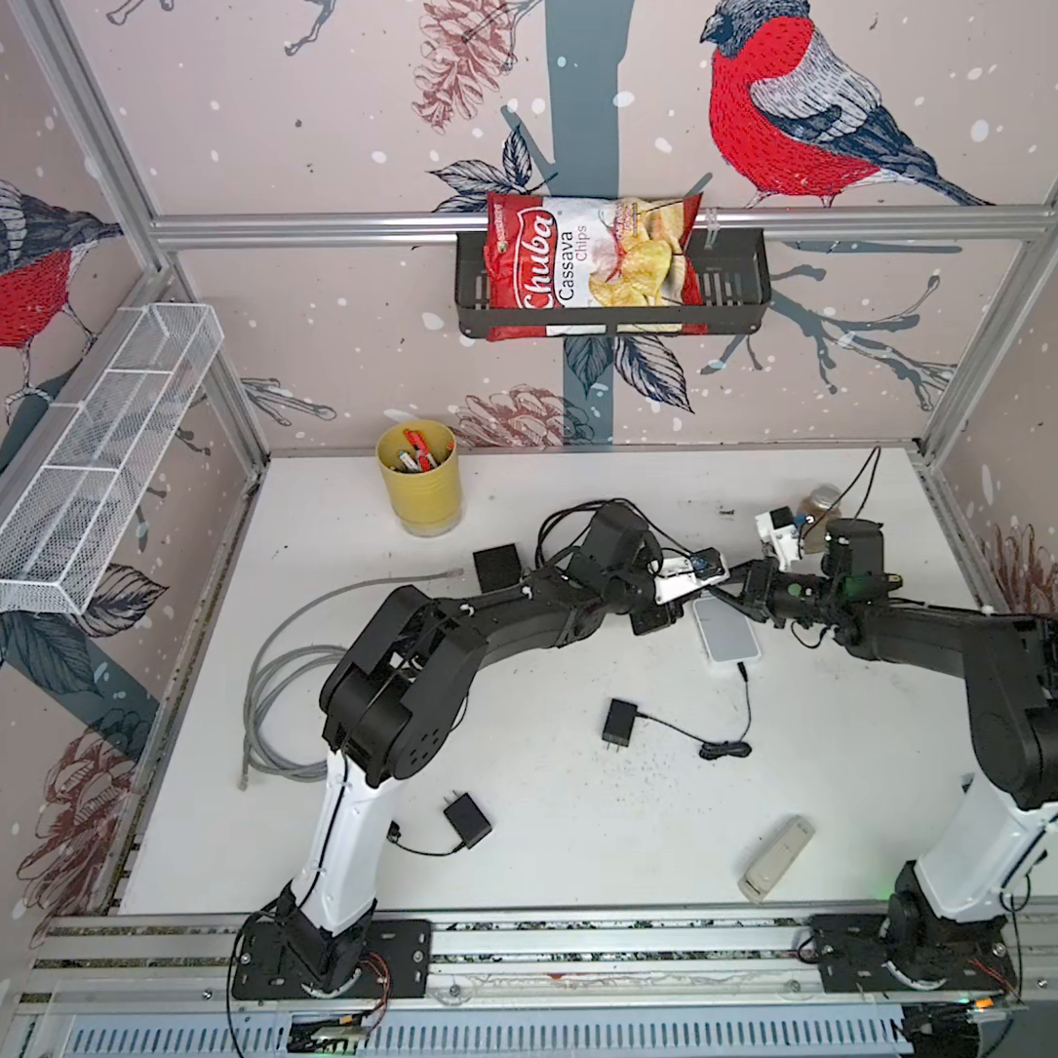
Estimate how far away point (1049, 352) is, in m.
0.983
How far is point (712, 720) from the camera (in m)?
0.925
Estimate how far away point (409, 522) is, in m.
1.101
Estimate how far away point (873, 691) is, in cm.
95.3
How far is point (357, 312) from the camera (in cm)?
107.4
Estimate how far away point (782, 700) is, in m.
0.934
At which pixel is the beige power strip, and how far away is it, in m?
(789, 842), 0.790 m
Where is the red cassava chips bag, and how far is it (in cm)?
(540, 251), 88.7 cm
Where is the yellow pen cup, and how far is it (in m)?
(422, 474), 1.004 m
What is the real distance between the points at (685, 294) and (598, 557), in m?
0.370
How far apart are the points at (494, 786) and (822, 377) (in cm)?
82.3
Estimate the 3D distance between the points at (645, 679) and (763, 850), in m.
0.250
